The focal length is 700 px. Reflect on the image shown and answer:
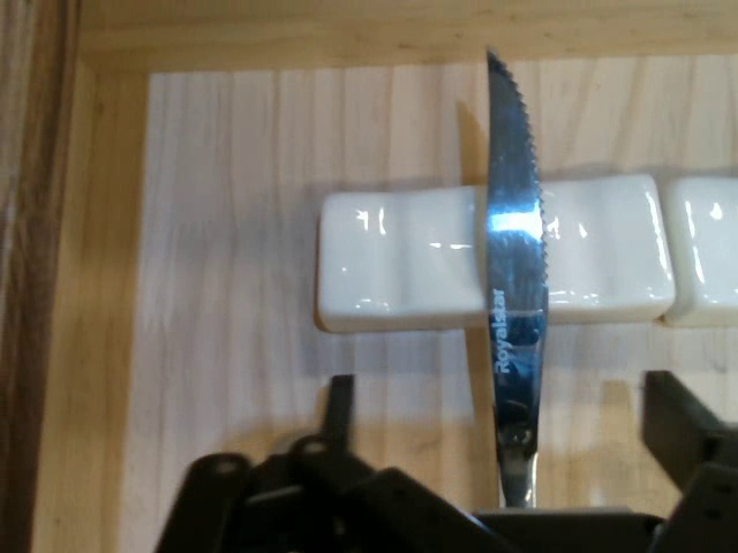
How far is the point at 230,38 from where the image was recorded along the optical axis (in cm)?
23.3

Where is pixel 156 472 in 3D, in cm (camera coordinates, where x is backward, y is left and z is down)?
(-22.6, 6.9, 6.4)

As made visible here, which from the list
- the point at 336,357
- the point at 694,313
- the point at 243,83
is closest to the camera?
the point at 694,313

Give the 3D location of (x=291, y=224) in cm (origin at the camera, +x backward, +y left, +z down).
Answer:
(-24.1, 2.7, -1.8)

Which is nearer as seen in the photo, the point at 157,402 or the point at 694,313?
the point at 694,313

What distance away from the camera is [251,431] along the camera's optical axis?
0.742ft

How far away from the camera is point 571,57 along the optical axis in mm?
242

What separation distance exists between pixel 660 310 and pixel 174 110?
17.7cm

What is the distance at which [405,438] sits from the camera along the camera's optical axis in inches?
8.72

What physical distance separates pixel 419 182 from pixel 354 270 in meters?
0.04

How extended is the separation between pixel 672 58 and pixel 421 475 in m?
0.16

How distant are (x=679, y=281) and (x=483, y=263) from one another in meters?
0.06

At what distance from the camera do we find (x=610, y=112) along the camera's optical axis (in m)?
0.24

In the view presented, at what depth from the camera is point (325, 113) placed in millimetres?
248

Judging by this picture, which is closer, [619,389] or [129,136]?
[619,389]

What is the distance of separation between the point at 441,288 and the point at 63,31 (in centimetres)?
12.0

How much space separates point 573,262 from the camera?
0.21 meters

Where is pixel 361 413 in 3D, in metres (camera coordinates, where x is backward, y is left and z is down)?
(-0.224, 0.003, 0.044)

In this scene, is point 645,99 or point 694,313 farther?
point 645,99

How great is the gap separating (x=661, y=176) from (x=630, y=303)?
5.1 cm

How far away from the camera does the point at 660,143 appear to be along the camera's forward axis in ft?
0.77

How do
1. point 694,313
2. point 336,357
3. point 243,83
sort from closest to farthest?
point 694,313, point 336,357, point 243,83

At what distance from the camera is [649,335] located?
222 mm
